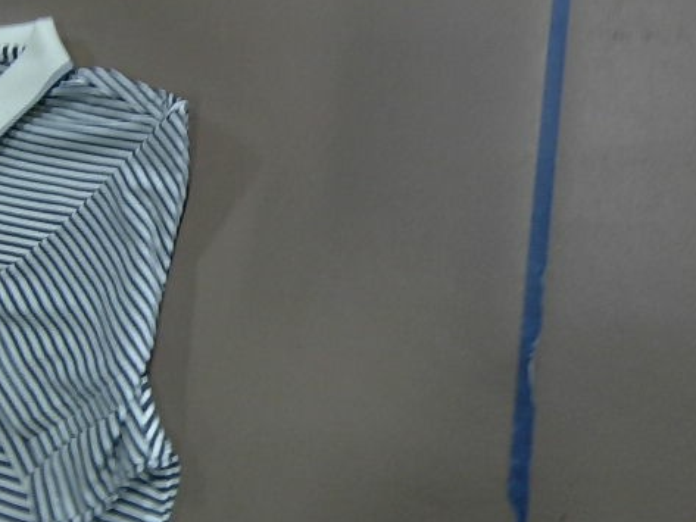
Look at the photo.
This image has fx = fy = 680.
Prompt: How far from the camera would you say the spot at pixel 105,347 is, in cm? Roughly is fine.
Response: 39 centimeters.

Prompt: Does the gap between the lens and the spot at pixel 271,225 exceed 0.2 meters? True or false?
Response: True.

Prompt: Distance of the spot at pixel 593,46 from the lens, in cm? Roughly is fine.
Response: 39 centimeters, roughly.

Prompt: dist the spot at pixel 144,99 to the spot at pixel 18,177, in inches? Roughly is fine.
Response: Somewhere around 4 inches.

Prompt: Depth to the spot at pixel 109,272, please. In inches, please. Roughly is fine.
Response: Approximately 16 inches.

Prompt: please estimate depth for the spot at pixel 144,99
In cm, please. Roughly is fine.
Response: It's roughly 43 centimeters from the lens.

